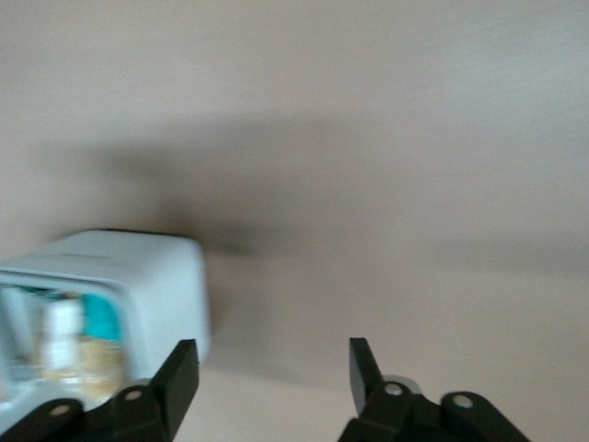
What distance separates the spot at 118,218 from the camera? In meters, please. 0.370
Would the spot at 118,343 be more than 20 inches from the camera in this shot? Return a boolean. False
